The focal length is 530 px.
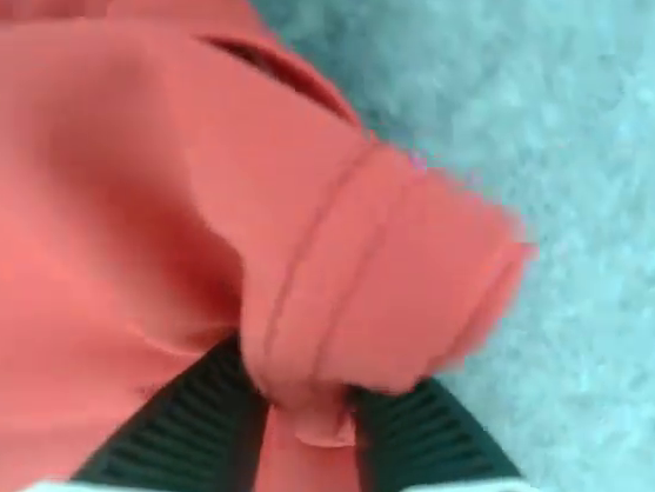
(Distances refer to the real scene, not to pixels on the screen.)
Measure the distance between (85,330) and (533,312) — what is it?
0.110m

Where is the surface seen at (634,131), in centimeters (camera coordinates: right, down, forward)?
(7.2, -2.7, 12.2)

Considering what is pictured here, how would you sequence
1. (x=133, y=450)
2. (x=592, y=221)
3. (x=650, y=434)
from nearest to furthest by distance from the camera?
(x=133, y=450)
(x=592, y=221)
(x=650, y=434)

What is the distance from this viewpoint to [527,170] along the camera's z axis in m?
0.128

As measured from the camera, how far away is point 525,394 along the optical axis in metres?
0.151

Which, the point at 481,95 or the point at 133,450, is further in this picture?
the point at 481,95

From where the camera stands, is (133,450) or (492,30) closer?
(133,450)

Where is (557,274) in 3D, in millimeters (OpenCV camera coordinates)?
(60, 8, 137)

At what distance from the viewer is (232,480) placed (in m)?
0.085

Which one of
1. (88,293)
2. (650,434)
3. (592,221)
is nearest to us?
(88,293)

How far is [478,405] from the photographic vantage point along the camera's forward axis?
15.3 centimetres

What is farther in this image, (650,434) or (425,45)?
(650,434)

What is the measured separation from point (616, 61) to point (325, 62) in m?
0.066

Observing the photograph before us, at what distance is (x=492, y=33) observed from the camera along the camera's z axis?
0.117 meters

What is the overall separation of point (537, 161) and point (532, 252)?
2.4 cm

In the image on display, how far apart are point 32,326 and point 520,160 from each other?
0.379 feet

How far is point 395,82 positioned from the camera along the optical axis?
0.123 meters

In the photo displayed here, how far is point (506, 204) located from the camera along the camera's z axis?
0.131m

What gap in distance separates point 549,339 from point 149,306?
104mm

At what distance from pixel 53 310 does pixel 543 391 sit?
127mm

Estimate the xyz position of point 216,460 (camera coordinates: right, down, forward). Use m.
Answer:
(-0.018, 0.034, 0.086)

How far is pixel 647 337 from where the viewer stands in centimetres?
14.1

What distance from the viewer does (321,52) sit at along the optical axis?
0.402 feet
